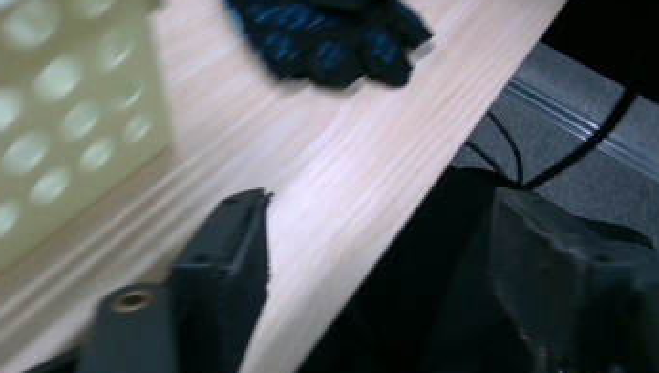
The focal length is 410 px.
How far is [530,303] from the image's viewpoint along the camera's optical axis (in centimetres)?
8.0

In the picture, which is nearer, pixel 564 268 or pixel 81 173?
pixel 564 268

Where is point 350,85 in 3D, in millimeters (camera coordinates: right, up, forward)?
(10, 46, 189)

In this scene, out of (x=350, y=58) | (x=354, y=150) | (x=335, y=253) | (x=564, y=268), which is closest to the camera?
(x=564, y=268)

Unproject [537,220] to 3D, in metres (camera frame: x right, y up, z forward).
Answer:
(0.041, -0.007, 0.080)

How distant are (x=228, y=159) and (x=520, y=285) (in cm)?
11.0

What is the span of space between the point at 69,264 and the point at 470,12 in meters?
0.235

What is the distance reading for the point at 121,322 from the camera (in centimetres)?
6.2

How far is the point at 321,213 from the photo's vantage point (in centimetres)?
15.0

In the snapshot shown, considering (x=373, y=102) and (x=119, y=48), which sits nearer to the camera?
(x=119, y=48)

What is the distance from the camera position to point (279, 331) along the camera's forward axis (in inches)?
4.89

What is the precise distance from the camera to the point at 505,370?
0.724ft

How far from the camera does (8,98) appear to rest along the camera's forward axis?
0.092 m

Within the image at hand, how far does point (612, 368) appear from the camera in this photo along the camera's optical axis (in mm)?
66

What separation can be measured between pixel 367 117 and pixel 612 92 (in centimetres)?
139.9

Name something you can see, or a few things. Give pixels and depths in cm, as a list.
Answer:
- black glove (325,16): 20.1 cm

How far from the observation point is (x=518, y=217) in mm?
85

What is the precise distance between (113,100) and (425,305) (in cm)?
21.5
